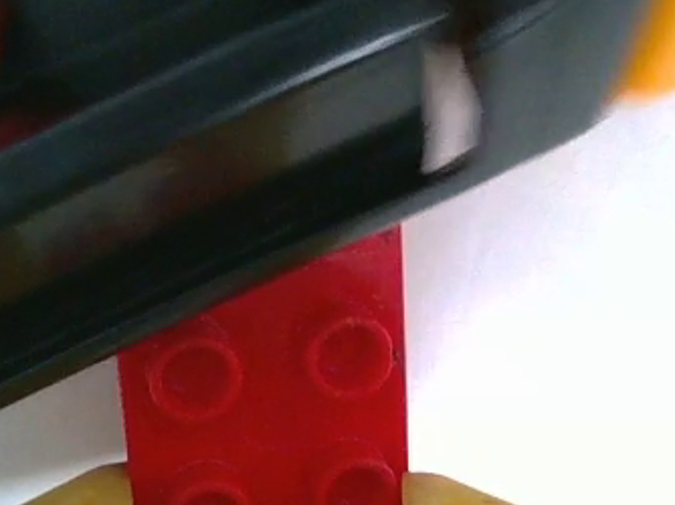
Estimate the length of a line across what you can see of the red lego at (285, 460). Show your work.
Actual size ≈ 2.9 cm
Endpoints: (130, 475), (405, 449)
Apparent size = √((405 - 130)² + (475 - 449)²) = 276 px
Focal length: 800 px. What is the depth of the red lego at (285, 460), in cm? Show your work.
Distance from the camera = focal length × actual size / apparent size = 800 × 2.9 / 276 = 8.4 cm
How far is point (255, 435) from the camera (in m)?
0.08
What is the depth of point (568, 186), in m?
0.11
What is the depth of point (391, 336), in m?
0.08
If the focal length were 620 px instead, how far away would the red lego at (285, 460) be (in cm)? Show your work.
Distance from the camera = focal length × actual size / apparent size = 620 × 2.9 / 276 = 6.5 cm
